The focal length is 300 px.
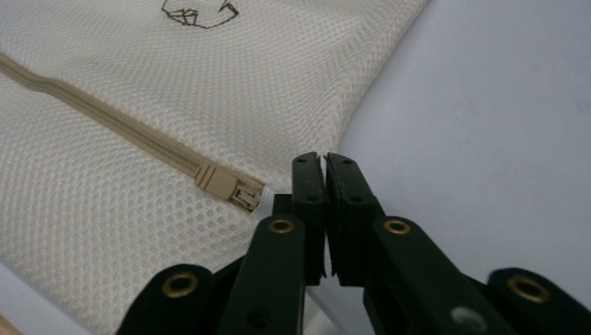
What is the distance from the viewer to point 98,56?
0.626 ft

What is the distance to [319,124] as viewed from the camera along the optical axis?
151 millimetres

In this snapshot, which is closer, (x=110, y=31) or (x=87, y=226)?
(x=87, y=226)

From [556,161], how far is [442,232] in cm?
7.3

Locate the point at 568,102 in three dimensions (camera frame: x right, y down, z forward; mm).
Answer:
(150, -35, 165)

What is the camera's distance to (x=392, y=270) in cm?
5.9

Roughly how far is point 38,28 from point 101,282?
0.657 feet

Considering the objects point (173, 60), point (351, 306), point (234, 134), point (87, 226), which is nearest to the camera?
point (351, 306)

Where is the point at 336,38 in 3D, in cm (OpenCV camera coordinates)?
(2.6, -8.2, 19.2)

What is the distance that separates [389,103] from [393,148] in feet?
0.097

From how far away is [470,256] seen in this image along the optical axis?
12.6 cm

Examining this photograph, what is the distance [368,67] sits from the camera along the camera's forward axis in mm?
169

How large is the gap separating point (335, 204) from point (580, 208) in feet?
0.418

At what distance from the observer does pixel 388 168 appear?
0.484 feet

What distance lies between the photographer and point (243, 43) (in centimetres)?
20.0

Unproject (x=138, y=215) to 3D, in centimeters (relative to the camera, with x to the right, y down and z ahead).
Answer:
(-6.4, 2.0, 12.3)

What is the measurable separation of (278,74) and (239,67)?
0.083ft

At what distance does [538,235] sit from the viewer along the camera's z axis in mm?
129

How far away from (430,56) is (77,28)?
0.779ft

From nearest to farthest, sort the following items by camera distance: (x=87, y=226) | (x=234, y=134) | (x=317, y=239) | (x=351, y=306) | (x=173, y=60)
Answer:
(x=317, y=239) < (x=351, y=306) < (x=87, y=226) < (x=234, y=134) < (x=173, y=60)

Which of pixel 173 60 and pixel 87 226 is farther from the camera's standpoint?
pixel 173 60

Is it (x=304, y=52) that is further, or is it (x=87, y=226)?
(x=304, y=52)

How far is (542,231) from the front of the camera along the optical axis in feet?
0.427
